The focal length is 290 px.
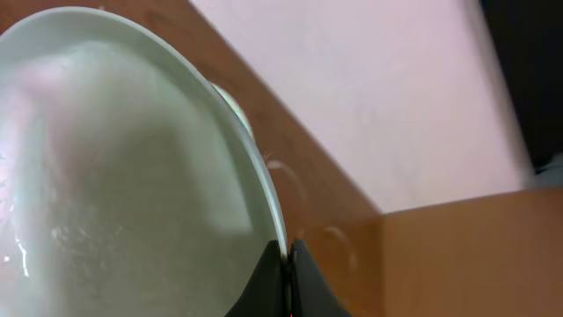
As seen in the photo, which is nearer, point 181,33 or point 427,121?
point 181,33

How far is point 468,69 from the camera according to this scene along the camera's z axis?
50.6 cm

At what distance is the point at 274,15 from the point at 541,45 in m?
0.454

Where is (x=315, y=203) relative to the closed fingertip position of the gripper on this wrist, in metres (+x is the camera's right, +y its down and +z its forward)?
(0.079, 0.066, 0.527)

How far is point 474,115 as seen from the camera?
575mm

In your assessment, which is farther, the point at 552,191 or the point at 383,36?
the point at 552,191

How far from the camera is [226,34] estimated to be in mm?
545

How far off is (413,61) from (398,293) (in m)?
0.568

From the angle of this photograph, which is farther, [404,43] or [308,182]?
[308,182]

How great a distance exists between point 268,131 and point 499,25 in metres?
0.429

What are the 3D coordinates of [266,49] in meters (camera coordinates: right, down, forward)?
(-0.025, -0.208, 0.553)

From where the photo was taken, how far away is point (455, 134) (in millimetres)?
617

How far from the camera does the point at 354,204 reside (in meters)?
0.775

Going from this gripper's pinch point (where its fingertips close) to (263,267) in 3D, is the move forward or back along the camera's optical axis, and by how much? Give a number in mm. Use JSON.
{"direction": "back", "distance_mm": 21}

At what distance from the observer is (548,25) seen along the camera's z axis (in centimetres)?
45.3

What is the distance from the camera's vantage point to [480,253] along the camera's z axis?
0.670 metres

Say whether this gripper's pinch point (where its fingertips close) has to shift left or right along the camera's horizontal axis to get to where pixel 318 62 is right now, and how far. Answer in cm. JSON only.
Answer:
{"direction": "right", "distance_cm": 7.7}

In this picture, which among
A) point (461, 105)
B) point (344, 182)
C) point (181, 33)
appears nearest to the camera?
point (181, 33)

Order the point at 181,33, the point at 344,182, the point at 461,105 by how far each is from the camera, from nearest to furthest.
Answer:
the point at 181,33
the point at 461,105
the point at 344,182

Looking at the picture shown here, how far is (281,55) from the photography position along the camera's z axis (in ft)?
1.819

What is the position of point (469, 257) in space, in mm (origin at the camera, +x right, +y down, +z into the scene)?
(457, 240, 678)

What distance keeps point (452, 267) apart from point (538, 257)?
166mm

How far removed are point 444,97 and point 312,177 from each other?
31.1 cm

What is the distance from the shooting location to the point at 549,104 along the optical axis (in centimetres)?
54.6

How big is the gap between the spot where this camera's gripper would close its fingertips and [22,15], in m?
0.380

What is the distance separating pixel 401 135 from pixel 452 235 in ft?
1.029

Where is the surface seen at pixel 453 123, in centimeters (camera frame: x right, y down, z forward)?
(36.7, -7.1, 59.6)
